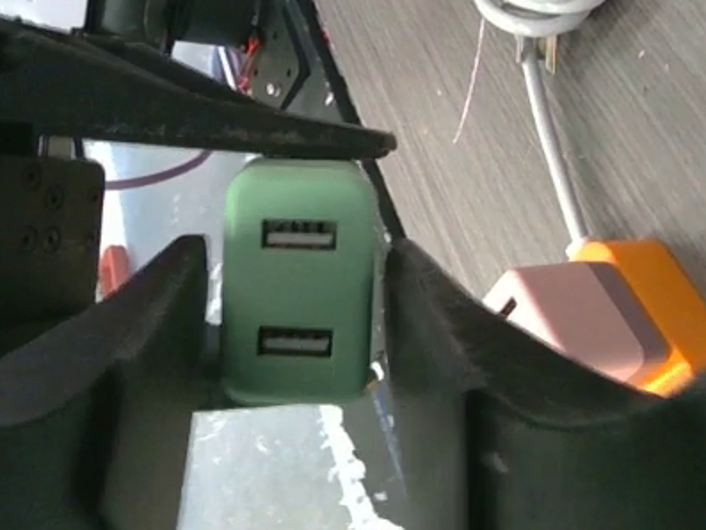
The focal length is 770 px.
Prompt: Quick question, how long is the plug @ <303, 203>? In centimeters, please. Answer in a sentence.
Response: In the real world, the longest dimension of the plug @ <303, 203> is about 4.0 cm.

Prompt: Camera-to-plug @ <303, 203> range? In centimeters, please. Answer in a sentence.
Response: The picture puts the plug @ <303, 203> at a depth of 12.6 cm.

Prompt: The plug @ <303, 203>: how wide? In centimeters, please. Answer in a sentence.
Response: Edge to edge, the plug @ <303, 203> spans 2.5 cm.

